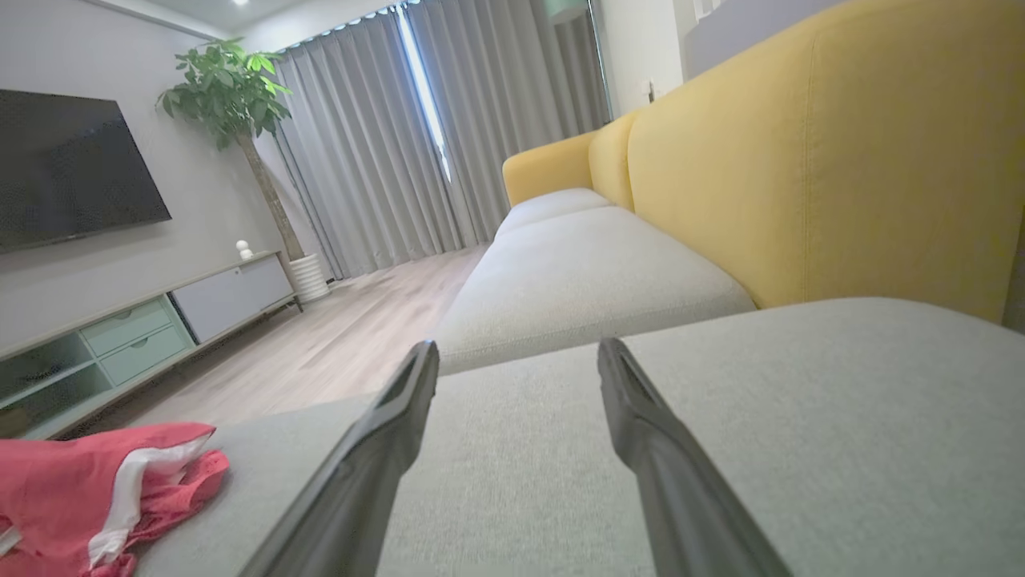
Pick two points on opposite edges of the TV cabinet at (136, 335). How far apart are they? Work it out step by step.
Actual size ≈ 36.5 cm
Endpoints: (124, 304), (153, 377)
Size in pixels = √((153 - 124)² + (377 - 304)²) = 79 px
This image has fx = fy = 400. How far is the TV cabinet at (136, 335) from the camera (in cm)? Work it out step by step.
Distance from the camera = focal length · actual size / size in pixels = 400 · 36.5 / 79 = 184.8 cm
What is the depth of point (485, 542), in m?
0.24
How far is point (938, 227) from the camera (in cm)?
47.6
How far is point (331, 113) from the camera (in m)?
3.47
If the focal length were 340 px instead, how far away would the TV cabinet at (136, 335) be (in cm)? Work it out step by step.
Distance from the camera = focal length · actual size / size in pixels = 340 · 36.5 / 79 = 157.1 cm
